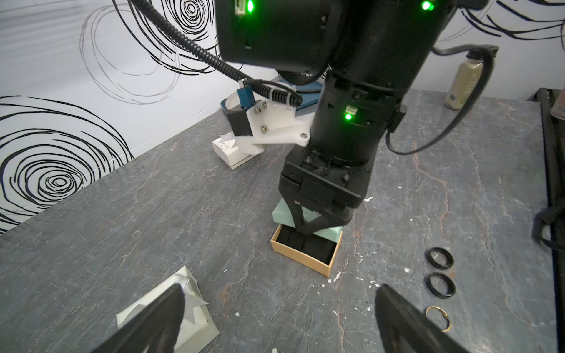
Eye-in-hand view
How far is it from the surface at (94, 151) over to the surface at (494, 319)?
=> 72.9 centimeters
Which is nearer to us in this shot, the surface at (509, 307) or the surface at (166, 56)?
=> the surface at (509, 307)
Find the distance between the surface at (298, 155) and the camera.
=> 15.9 centimeters
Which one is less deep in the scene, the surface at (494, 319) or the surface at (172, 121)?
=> the surface at (494, 319)
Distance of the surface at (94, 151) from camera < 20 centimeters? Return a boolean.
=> false
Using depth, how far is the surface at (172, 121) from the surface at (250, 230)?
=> 45.0 centimeters
